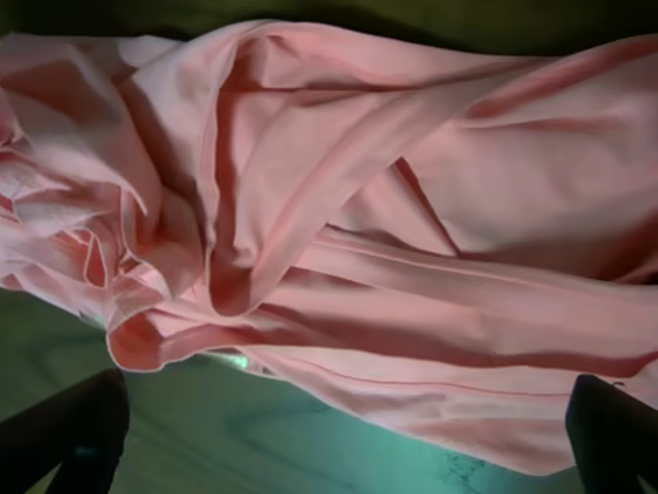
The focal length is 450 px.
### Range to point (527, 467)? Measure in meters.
Depth: 0.19 meters.

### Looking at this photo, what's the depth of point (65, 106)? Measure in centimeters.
I'd estimate 22 centimeters.

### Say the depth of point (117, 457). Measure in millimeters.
That's 96 millimeters.

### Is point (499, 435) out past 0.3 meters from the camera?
Nope

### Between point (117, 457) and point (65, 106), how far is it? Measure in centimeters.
Close to 19 centimeters.

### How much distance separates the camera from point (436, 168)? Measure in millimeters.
Depth: 197 millimeters.

